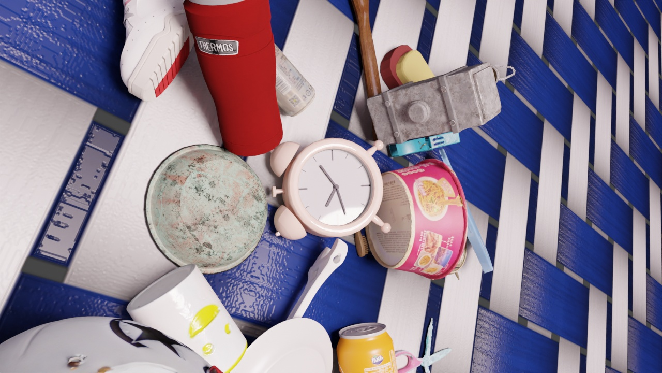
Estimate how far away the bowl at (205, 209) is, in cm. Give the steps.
Opposite edges: (205, 144), (205, 273)
True size ~ 15.2 cm
Size in pixels = 273 - 144 = 129 px
Focal length ~ 470 px
Depth = focal length * true size / size in pixels = 470 * 15.2 / 129 = 55.4 cm
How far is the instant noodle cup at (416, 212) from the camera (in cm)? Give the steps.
Opposite edges: (427, 159), (427, 278)
True size ~ 17.3 cm
Size in pixels = 278 - 159 = 119 px
Depth = focal length * true size / size in pixels = 470 * 17.3 / 119 = 68.3 cm
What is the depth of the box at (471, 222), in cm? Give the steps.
Opposite edges: (439, 150), (490, 272)
True size ~ 23.1 cm
Size in pixels = sqrt((490 - 439)**2 + (272 - 150)**2) = 132 px
Depth = focal length * true size / size in pixels = 470 * 23.1 / 132 = 82.2 cm
